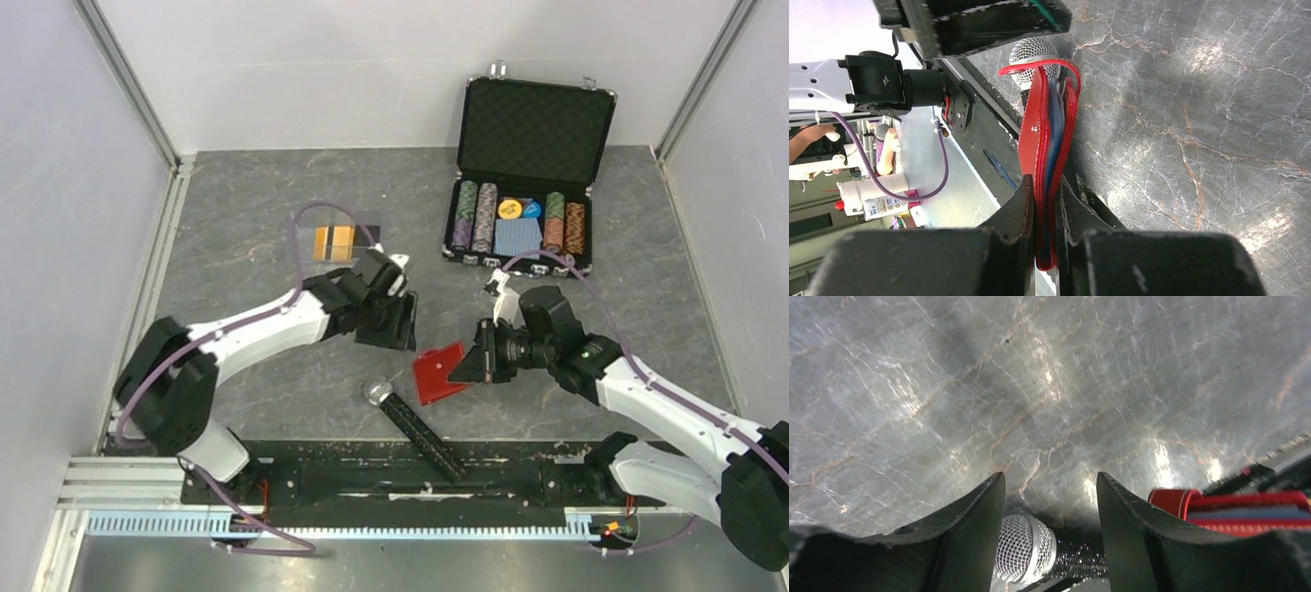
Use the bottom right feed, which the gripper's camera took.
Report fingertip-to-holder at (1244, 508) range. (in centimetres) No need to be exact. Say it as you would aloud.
Ten centimetres
